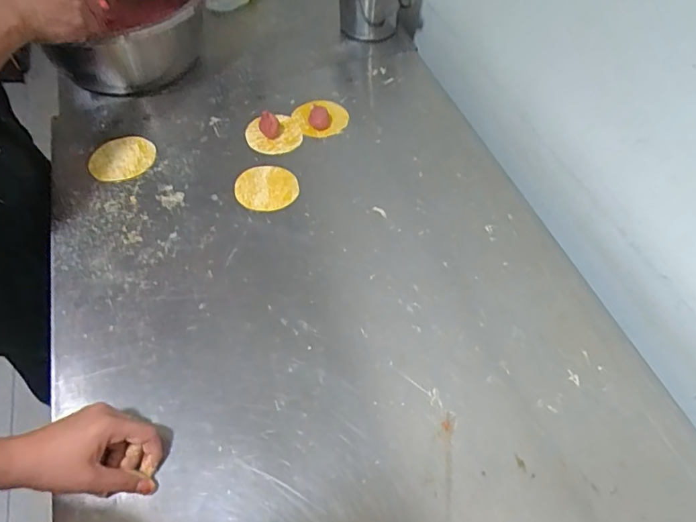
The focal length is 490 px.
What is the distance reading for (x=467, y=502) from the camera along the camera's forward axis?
453 millimetres

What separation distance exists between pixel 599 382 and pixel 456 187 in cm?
30.5

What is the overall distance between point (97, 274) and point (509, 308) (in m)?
0.490

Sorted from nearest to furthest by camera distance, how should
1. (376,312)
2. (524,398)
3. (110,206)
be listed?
1. (524,398)
2. (376,312)
3. (110,206)

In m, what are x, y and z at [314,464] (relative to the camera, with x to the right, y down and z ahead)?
(-0.032, 0.196, 0.476)

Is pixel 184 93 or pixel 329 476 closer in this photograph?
pixel 329 476

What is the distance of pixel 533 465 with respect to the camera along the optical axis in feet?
1.546

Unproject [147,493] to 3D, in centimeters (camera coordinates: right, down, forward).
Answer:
(-18.4, 21.3, 45.5)

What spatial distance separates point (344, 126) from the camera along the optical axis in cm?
74.8

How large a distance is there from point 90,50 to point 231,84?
20.9 centimetres

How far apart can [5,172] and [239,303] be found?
0.384 m

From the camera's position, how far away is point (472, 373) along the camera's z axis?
525mm

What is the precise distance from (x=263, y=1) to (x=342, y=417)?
75.8 cm

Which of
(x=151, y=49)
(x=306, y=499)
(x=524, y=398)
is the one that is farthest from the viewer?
(x=151, y=49)

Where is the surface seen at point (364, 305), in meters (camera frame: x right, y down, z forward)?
(0.020, 0.052, 0.575)

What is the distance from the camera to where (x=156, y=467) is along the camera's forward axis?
0.463 m

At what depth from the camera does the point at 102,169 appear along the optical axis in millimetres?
689

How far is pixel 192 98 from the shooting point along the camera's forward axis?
0.796m

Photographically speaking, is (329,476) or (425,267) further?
(425,267)

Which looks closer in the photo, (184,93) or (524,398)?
(524,398)

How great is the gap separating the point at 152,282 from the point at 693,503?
1.989ft

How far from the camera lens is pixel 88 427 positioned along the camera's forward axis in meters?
0.438

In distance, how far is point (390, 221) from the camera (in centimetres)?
64.9
